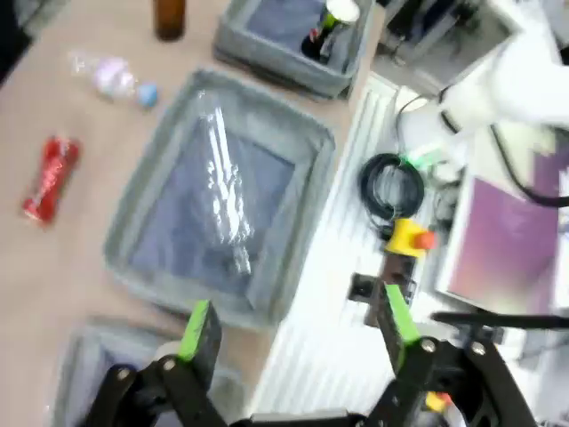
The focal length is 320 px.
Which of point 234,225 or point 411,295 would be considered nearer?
point 234,225

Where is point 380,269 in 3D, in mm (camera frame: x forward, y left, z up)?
(658, -203, -109)

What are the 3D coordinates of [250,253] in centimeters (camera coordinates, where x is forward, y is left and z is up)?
(43.1, 4.6, -4.8)

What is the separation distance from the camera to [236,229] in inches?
17.03

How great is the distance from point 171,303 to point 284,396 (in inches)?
14.40

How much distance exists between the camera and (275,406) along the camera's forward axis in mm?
538

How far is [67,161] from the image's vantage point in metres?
0.35

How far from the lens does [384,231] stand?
671 millimetres

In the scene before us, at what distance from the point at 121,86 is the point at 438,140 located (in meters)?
0.61

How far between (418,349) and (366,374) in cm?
60.0

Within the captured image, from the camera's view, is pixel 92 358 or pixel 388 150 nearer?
pixel 92 358

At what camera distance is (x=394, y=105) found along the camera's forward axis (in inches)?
29.28

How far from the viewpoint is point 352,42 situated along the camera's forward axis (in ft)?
1.68

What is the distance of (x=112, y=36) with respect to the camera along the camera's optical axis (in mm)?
429

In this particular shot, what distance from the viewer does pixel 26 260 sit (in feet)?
1.11

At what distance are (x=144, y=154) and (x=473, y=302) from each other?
0.72 metres

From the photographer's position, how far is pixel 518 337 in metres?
0.71

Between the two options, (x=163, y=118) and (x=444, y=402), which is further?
(x=444, y=402)

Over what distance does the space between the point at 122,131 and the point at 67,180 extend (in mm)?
107

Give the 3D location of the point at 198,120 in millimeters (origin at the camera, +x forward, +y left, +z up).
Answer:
(430, 121, 138)

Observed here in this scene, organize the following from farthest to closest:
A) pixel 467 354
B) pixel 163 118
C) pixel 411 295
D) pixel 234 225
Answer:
1. pixel 411 295
2. pixel 234 225
3. pixel 163 118
4. pixel 467 354

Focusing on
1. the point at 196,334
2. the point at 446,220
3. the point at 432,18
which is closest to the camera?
the point at 196,334

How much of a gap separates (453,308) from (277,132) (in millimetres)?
596
